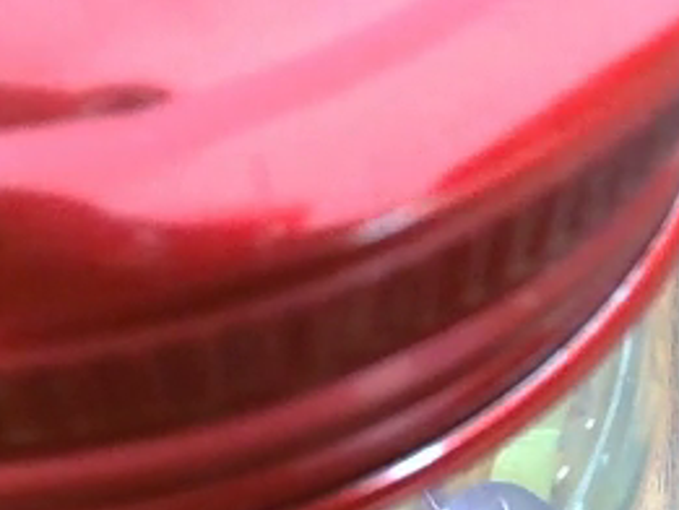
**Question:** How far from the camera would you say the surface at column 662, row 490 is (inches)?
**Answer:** 6.4 in

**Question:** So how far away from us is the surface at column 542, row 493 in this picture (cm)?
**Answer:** 7.6 cm

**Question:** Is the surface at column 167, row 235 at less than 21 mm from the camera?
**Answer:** nope

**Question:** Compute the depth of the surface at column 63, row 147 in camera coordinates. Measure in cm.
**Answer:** 4.7 cm

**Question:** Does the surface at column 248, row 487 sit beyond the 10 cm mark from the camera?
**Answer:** nope

